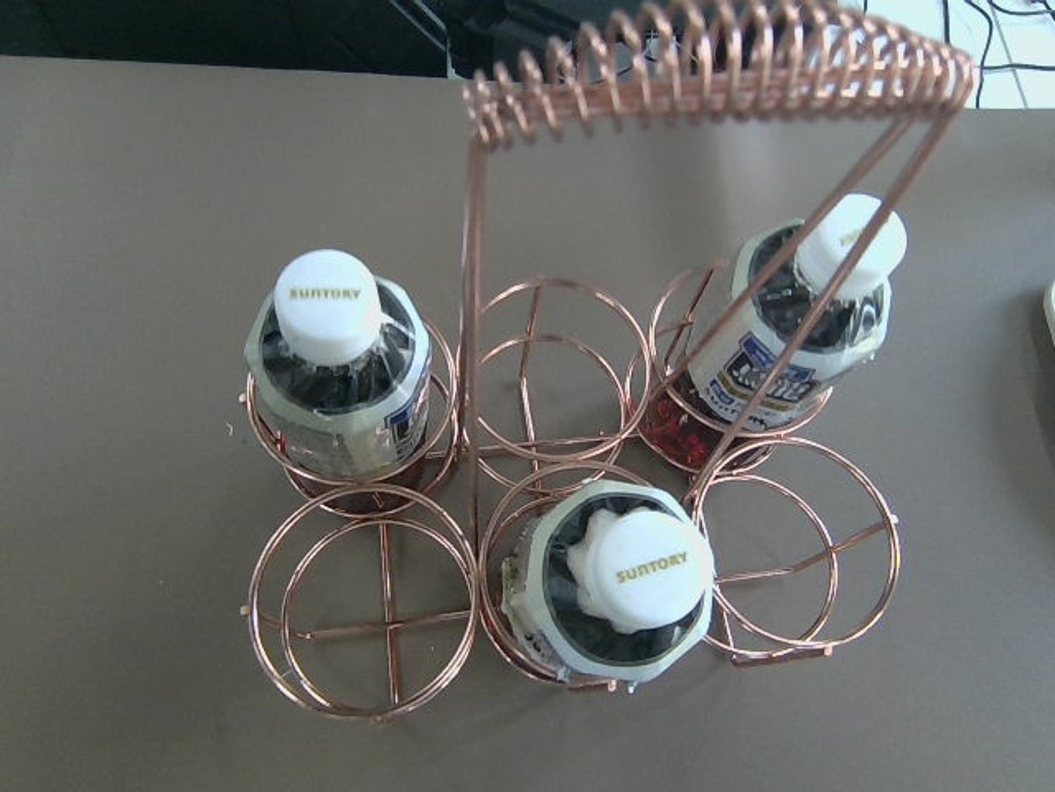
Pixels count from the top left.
Can I get the width of the bottle at (338, 350)?
A. 60mm
B. 42mm
A
What's the z-distance of the bottle at (338, 350) from the camera?
A. 229mm
B. 141mm
A
